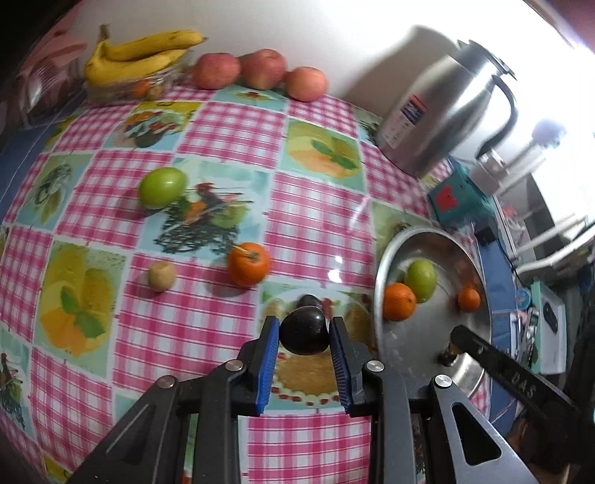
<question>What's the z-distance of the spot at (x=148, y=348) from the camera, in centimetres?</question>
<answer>Depth: 14.9 cm.</answer>
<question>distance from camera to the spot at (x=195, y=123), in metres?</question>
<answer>It's about 0.237 m away.</answer>
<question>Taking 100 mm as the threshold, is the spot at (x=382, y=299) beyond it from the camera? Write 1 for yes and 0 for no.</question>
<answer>1</answer>
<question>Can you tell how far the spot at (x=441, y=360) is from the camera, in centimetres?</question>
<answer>Looks like 22.7 cm.</answer>
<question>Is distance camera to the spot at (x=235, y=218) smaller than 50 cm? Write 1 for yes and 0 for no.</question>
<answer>1</answer>
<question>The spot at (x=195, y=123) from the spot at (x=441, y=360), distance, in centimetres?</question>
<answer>~43.8 cm</answer>
